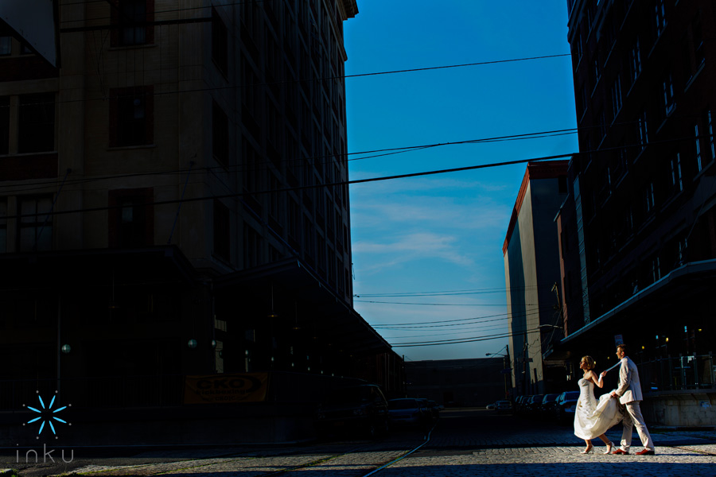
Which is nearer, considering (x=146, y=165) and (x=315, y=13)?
(x=146, y=165)

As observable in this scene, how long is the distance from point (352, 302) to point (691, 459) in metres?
53.9

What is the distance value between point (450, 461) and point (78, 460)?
343 inches

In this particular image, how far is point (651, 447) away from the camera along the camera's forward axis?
12.7 m

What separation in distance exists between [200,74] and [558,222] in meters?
46.5

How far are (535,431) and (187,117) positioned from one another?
52.7 ft

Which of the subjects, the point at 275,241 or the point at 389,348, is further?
the point at 389,348

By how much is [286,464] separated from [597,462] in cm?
556

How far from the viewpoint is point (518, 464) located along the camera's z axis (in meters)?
12.4

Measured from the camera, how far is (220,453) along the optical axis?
19359 mm

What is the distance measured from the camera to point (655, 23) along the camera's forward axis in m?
33.0

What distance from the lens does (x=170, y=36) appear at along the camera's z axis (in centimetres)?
2891

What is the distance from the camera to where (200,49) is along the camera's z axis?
28.5 meters

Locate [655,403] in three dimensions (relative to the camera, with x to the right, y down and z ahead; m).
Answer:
(9.76, 5.41, 26.00)

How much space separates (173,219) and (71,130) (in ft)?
16.6

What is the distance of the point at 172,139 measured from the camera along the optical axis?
92.1 ft

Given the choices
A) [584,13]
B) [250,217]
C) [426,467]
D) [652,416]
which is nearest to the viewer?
[426,467]

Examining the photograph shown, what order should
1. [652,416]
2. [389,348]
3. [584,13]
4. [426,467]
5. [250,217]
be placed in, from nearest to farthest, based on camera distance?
[426,467], [652,416], [250,217], [584,13], [389,348]

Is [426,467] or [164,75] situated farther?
[164,75]

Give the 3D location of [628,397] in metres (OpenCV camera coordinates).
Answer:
(4.42, 2.59, 12.98)

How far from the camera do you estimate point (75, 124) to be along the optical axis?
28250mm

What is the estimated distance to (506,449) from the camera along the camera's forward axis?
53.2ft

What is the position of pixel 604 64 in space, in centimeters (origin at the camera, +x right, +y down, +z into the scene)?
(1344, -949, 4334)
